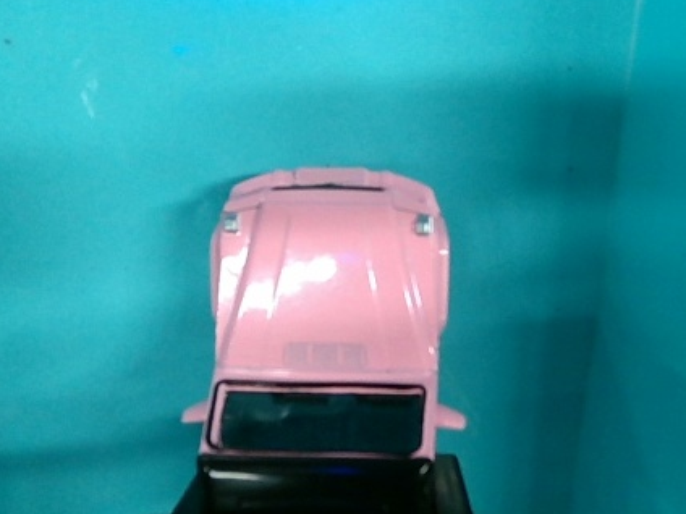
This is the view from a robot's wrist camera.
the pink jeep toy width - 53 millimetres
